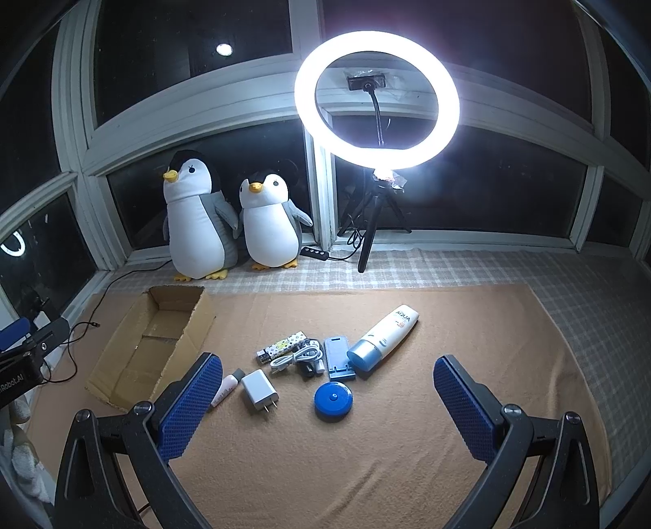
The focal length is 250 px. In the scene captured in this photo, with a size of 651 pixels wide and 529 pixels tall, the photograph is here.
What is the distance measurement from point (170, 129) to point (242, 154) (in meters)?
0.19

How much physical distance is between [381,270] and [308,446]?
1.237 ft

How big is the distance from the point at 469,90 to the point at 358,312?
20.27 inches

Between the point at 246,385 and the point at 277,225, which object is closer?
the point at 246,385

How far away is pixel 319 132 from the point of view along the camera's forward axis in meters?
0.38

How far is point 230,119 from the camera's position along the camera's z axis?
40.8 centimetres

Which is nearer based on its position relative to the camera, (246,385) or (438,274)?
(246,385)

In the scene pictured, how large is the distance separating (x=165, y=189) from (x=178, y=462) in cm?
51.4

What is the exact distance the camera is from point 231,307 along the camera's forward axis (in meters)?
0.46

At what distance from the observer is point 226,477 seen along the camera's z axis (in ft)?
0.72

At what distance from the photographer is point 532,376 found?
0.28 metres

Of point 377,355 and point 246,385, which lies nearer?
point 246,385

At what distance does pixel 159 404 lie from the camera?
6.8 cm

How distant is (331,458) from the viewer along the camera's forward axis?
0.24m

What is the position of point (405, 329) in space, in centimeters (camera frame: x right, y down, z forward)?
(11.9, 7.2, 36.8)

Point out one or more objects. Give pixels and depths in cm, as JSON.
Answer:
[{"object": "orange mat", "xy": [366, 447], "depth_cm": 25.1}]

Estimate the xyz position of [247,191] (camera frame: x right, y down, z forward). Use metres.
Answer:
(-0.157, -0.182, 0.458)

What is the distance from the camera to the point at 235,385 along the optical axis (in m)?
0.32
